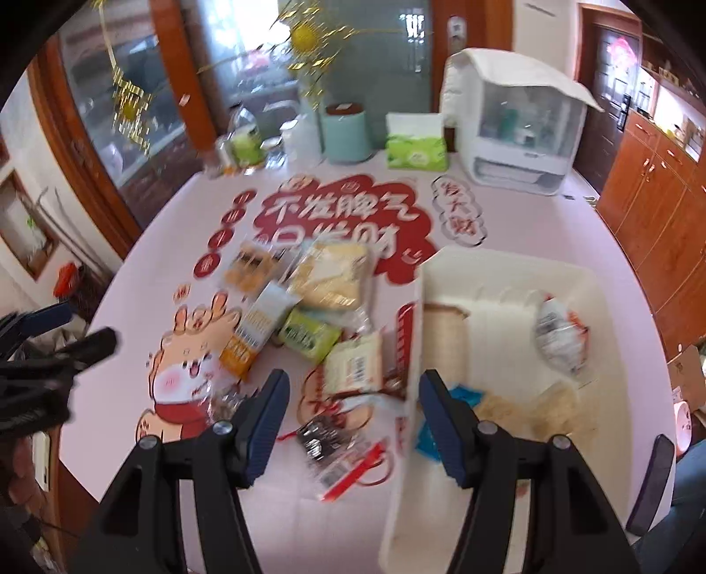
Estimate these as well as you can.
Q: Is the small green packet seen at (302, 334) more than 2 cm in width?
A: Yes.
